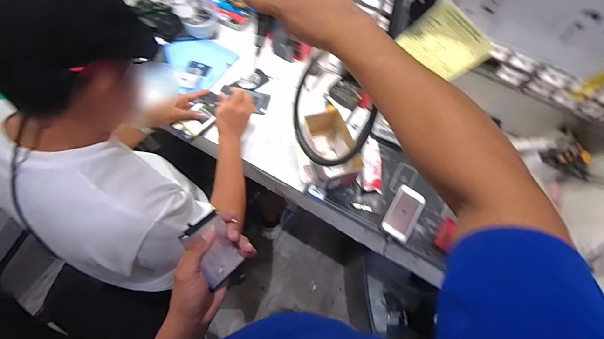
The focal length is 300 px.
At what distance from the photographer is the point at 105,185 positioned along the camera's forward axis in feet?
1.536

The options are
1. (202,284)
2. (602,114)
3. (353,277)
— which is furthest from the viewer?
(353,277)

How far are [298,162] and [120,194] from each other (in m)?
0.436

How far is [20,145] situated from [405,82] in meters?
0.527

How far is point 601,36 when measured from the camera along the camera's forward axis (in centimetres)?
35.3

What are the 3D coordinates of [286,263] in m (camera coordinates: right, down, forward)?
(-0.072, 0.434, 1.389)

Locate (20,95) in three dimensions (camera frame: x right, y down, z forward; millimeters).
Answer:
(-372, -98, 397)

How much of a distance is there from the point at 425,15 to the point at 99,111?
0.502 meters

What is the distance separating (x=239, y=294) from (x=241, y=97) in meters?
0.964

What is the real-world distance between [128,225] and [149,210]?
3.6cm

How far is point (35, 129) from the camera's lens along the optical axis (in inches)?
16.82

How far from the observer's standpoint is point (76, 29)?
40.3cm

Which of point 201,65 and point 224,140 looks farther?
point 201,65

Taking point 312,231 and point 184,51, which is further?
point 312,231

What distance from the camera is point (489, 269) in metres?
0.211

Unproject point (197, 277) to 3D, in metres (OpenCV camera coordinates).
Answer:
(-0.127, 0.132, 0.365)

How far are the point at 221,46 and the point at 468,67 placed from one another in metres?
0.735

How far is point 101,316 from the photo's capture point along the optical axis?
2.979ft

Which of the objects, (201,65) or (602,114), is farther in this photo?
(201,65)

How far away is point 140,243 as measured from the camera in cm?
47.4

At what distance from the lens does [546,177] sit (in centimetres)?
80.6

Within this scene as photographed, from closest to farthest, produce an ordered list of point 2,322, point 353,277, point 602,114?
point 602,114
point 2,322
point 353,277

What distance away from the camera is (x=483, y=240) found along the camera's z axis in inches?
9.00
